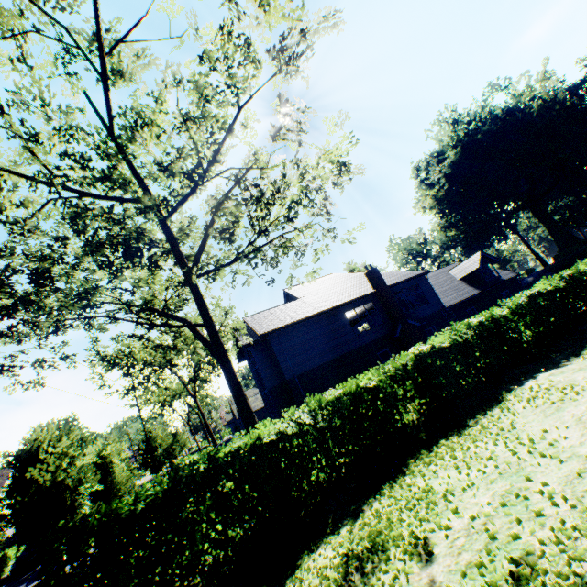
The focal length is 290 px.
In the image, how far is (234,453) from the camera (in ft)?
26.8

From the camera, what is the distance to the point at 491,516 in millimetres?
4617

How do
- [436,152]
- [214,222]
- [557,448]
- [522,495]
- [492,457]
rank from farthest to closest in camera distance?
[436,152] > [214,222] > [492,457] > [557,448] > [522,495]

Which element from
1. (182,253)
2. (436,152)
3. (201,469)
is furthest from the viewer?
(436,152)

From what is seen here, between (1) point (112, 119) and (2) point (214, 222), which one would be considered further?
(2) point (214, 222)

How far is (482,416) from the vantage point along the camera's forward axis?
854 centimetres

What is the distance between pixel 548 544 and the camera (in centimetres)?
371

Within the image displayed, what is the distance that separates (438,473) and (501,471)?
4.62 feet

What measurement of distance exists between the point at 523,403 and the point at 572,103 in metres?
44.7

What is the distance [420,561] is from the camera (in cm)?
452

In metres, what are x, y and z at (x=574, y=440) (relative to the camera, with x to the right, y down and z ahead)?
(5.23, 2.74, 5.46)

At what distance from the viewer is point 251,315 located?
2308 cm

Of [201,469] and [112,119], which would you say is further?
[201,469]

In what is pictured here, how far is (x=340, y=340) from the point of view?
21.4m

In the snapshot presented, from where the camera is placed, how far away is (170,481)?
26.1 feet

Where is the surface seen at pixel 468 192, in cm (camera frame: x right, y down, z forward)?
(3047, -1768, 5119)

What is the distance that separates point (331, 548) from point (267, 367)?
14.0 metres

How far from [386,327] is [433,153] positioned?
45.3 metres

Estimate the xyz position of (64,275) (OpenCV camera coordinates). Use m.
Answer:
(-7.68, -0.60, 9.84)

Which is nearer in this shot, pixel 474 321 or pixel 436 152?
pixel 474 321

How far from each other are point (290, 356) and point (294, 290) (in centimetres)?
834

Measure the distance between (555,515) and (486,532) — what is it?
3.12 ft

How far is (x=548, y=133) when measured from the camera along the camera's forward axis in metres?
38.4
